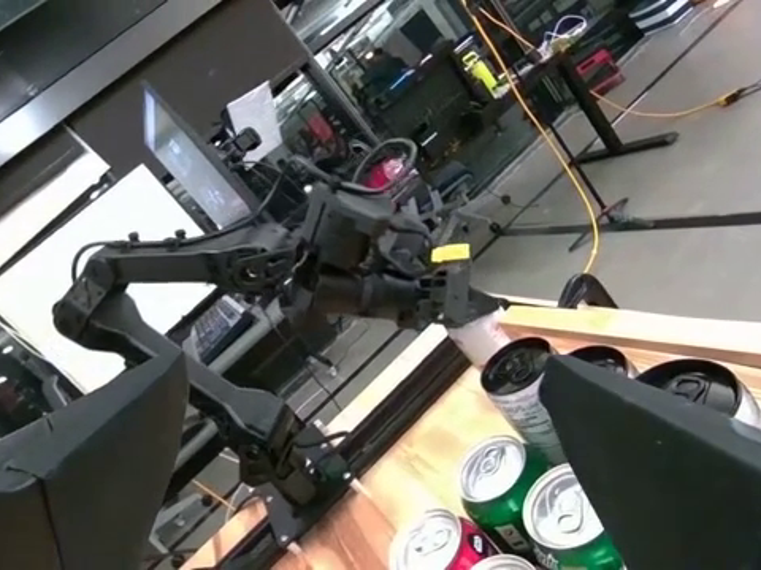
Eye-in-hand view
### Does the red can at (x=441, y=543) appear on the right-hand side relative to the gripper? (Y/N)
Y.

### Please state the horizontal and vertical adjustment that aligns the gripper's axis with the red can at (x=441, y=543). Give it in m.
Right by 0.058 meters / down by 0.207 meters.

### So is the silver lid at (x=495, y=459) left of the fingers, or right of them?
Right.

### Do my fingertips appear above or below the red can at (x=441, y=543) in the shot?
Above.

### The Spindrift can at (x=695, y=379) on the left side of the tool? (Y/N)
N.

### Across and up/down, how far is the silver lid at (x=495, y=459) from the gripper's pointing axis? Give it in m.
Right by 0.100 meters / down by 0.175 meters.

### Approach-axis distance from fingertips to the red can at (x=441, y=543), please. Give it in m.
0.144 meters.

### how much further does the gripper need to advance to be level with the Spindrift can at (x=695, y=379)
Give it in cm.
11.9 centimeters.

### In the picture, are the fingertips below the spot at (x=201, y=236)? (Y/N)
Y.

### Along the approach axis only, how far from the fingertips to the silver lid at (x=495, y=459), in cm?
18.4 centimeters.

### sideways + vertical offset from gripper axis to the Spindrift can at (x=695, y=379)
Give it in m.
Right by 0.166 meters / down by 0.074 meters.

